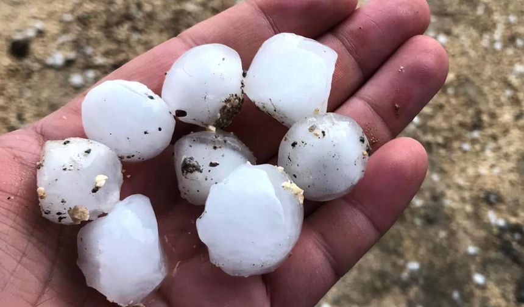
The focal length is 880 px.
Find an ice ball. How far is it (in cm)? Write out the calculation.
Location: (251, 220)
Opposite edges: (225, 271), (279, 167)
Size in the image = √((279 - 225)² + (271 - 167)²) = 117 px
Real size ≈ 2.9 cm
Distance = focal length · real size / size in the image = 880 · 2.9 / 117 = 21.8 cm
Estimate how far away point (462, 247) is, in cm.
27.7
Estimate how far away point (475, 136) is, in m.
0.293
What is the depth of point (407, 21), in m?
0.252
